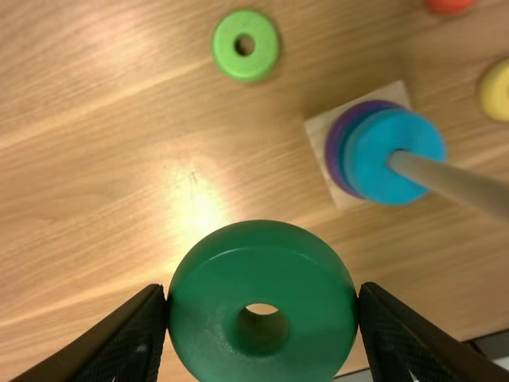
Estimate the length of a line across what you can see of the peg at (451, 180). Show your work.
Actual span ≈ 1.4 cm
Edges: (445, 197), (457, 167)
Span in the image = √((457 - 445)² + (197 - 167)²) = 32 px
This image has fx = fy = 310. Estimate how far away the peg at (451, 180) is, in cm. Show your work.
Distance from the camera = focal length × actual span / span in the image = 310 × 1.4 / 32 = 13.6 cm
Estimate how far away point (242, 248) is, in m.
0.09
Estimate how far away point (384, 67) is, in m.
0.26
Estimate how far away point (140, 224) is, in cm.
29.4
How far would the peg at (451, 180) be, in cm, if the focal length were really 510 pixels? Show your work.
Distance from the camera = focal length × actual span / span in the image = 510 × 1.4 / 32 = 22.3 cm
